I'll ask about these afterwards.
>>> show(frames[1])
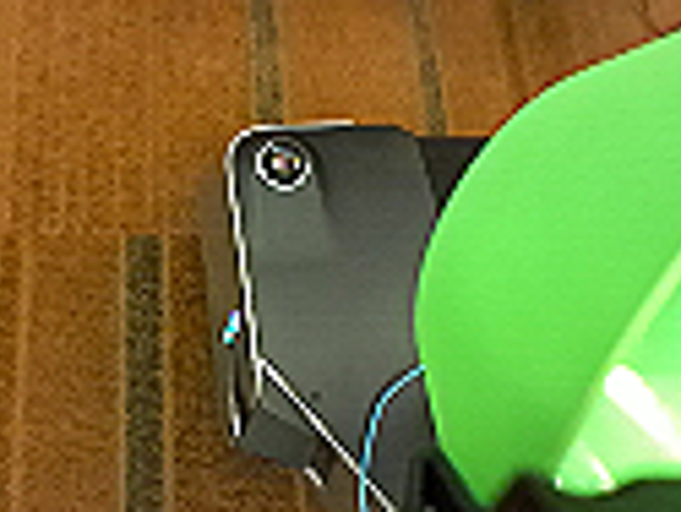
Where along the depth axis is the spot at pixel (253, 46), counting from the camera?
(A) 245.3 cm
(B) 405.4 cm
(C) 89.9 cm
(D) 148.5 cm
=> C
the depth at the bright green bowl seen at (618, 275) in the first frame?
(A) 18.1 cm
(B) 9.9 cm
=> B
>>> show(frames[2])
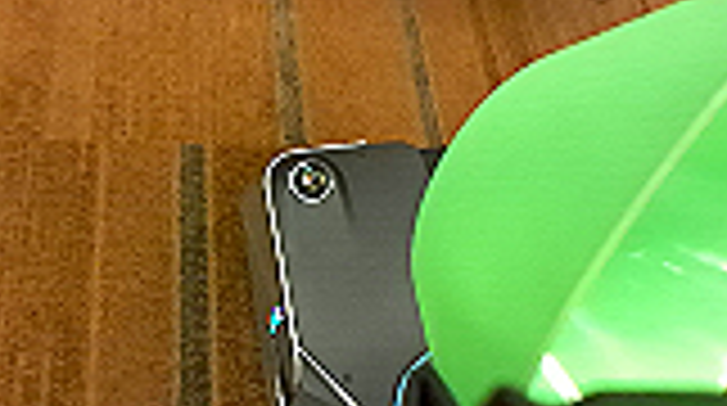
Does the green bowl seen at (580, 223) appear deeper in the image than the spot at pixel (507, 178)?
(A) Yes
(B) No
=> B
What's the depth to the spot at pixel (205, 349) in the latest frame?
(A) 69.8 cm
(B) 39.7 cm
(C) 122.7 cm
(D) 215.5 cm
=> A
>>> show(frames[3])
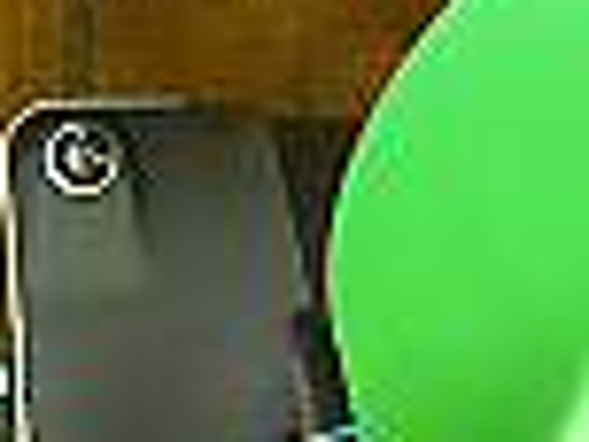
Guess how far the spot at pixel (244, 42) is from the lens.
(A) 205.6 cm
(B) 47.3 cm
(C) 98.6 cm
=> C
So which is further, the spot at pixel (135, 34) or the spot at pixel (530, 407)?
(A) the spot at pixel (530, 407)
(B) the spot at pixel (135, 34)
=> B
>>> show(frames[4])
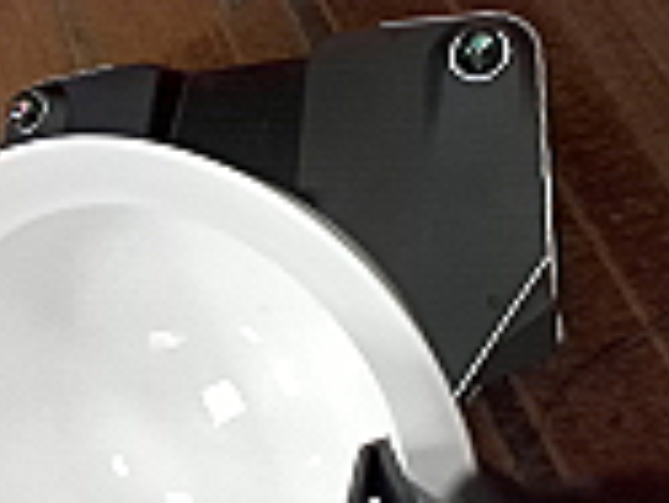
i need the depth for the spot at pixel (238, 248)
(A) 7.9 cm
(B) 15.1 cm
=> B
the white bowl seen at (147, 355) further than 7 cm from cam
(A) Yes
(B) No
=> A
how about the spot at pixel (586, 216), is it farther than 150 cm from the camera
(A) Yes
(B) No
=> B
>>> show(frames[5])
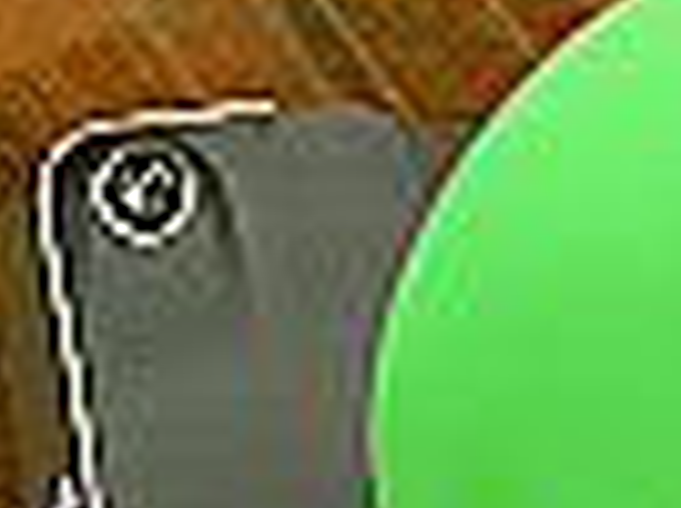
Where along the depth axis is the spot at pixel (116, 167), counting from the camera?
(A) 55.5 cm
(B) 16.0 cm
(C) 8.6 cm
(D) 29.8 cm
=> A
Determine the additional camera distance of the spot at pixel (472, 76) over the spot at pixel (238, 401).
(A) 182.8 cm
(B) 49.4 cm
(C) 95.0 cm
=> B
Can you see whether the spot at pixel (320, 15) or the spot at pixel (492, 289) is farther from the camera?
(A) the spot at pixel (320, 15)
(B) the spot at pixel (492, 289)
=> A
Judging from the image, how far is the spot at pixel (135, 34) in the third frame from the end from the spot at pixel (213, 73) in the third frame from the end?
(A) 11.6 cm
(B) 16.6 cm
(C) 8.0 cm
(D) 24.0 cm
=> A
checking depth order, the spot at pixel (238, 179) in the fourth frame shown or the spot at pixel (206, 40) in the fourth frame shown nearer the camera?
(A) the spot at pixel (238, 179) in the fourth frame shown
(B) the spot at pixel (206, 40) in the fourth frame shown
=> A
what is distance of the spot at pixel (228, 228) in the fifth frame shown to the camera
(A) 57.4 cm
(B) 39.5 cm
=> A
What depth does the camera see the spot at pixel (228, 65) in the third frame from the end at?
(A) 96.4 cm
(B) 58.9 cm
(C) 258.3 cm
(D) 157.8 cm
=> A
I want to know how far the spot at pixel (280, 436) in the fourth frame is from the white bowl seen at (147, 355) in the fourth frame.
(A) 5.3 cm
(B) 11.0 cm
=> A
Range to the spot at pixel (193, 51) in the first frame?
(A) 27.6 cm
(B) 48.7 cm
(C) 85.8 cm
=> C
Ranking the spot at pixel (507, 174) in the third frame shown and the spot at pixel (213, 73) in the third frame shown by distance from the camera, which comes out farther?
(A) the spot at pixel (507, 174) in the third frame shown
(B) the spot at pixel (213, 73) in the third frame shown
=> B
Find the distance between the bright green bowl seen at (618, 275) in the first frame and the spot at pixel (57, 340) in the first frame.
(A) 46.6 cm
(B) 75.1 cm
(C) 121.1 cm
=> B
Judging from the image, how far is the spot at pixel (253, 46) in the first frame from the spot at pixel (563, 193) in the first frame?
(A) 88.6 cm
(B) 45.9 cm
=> A
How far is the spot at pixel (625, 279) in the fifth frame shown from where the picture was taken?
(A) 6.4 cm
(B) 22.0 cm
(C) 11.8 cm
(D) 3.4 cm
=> C
